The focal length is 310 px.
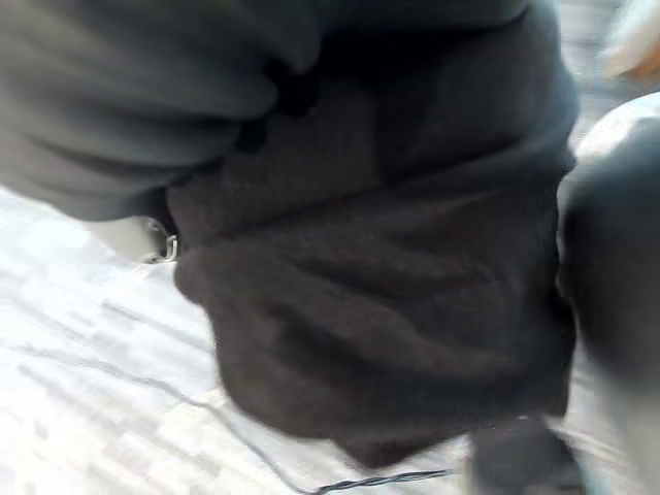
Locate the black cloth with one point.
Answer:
[382,279]

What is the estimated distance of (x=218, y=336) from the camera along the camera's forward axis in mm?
84

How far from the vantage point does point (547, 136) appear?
72 millimetres

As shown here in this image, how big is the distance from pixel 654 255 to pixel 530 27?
8.5 centimetres

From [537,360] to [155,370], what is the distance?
3.209 feet

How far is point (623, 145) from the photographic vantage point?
0.355 feet

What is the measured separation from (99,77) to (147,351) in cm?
100.0

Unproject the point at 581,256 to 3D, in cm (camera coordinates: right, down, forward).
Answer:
(8.2, -0.1, 9.9)

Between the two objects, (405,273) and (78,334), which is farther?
(78,334)

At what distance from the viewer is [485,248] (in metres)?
0.07

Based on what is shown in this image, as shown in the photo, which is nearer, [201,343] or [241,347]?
[241,347]

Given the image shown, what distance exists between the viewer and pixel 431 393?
84 millimetres

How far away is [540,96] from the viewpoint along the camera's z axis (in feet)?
0.22

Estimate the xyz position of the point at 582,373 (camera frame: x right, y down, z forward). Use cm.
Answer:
(12.3, 5.4, 14.6)

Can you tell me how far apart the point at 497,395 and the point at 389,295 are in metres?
0.04

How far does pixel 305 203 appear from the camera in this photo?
70mm

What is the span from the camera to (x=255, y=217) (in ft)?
0.23

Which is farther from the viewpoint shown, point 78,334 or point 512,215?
point 78,334
